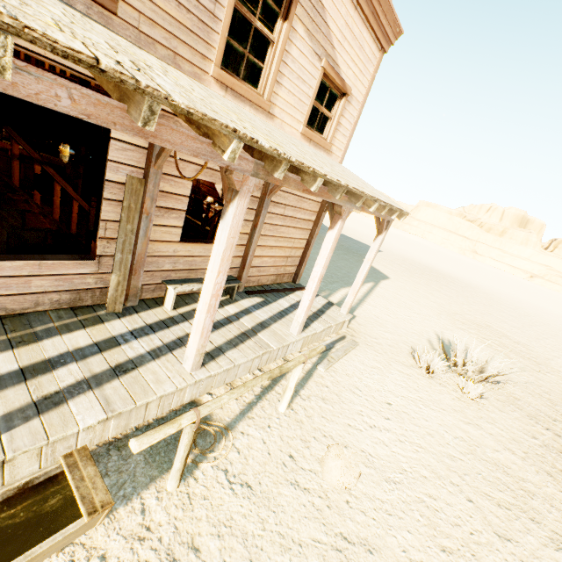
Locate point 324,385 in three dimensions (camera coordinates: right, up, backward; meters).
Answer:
(0.80, -1.91, -5.16)

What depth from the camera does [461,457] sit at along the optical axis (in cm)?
463

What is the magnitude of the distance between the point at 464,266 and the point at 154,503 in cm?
5500

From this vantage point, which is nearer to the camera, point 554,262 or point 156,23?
point 156,23

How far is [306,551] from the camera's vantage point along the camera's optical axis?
8.89ft

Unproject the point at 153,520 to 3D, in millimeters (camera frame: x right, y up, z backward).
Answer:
(-1153, -2159, -2535)

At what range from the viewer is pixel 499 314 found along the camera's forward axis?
17.4m

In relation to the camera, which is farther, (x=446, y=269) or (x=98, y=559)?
(x=446, y=269)

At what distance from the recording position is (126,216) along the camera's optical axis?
3998 millimetres

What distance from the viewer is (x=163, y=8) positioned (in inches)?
131

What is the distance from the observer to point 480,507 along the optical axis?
151 inches

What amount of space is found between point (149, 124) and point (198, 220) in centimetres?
651

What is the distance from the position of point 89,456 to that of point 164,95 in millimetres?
2830

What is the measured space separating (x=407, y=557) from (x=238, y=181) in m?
4.30

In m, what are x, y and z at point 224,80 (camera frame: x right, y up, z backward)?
(-0.84, 2.99, -4.19)

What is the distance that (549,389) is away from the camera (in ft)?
28.6

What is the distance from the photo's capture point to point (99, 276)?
166 inches

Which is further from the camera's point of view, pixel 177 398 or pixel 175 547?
pixel 177 398

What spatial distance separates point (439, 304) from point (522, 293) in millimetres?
32058

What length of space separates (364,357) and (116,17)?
22.9 ft

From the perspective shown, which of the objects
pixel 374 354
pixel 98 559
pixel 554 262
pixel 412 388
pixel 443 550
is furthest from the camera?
pixel 554 262

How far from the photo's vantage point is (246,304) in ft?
20.1

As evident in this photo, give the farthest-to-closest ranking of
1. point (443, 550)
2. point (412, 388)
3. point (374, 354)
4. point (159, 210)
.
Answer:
point (374, 354) > point (412, 388) > point (159, 210) > point (443, 550)
